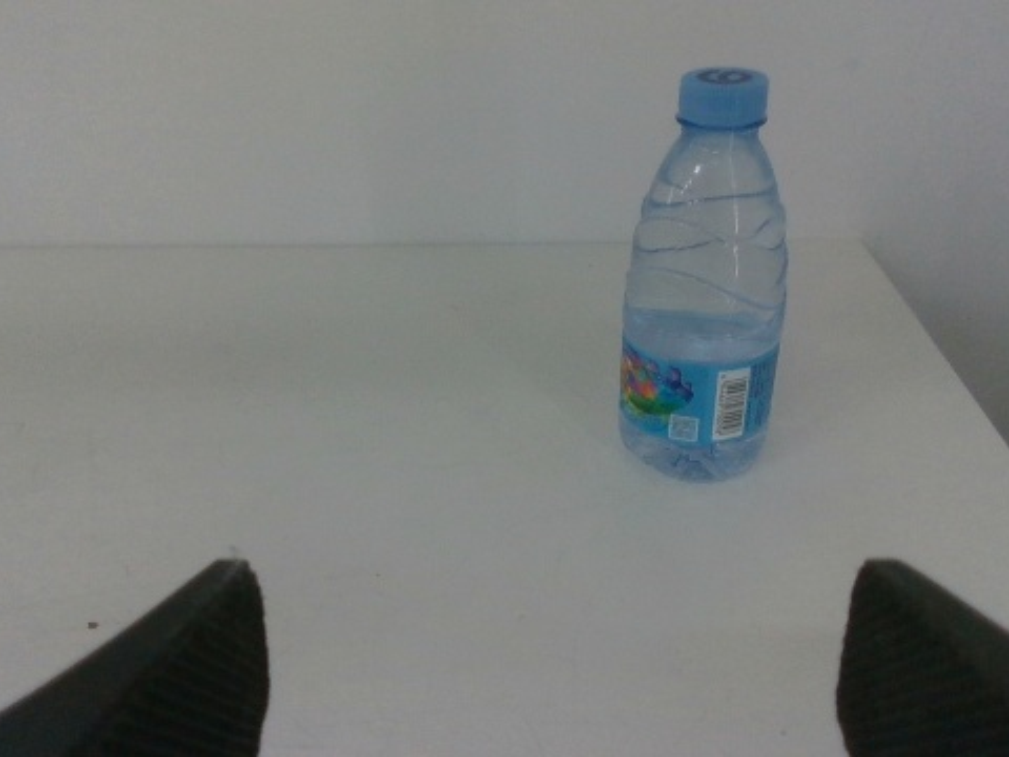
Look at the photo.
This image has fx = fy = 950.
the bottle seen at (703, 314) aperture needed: 5.9 cm
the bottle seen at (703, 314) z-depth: 36.1 cm
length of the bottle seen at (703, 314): 16.2 cm
